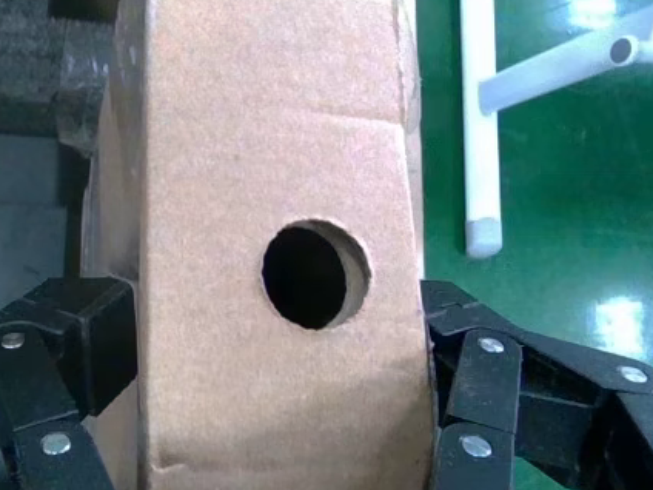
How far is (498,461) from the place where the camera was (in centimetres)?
9.3

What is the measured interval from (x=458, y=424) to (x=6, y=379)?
0.066 m

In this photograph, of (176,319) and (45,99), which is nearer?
(176,319)

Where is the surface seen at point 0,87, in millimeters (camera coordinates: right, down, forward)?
(-152, -74, 292)

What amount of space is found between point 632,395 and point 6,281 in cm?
35.3

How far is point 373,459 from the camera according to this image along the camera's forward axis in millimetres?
116

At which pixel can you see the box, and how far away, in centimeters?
[271,147], 11.8 centimeters

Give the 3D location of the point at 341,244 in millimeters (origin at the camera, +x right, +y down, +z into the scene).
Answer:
(2, 0, 123)

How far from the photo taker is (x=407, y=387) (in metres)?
0.120

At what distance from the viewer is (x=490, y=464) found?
91 millimetres

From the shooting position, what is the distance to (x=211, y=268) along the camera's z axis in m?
0.110

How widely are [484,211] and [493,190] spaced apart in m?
0.044

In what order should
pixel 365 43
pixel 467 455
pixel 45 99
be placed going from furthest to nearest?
1. pixel 45 99
2. pixel 365 43
3. pixel 467 455

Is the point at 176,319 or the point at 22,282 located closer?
the point at 176,319

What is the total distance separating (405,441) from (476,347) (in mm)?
20

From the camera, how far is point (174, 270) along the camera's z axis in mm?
108

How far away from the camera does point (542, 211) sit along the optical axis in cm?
135.3

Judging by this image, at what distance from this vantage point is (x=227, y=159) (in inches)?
4.50
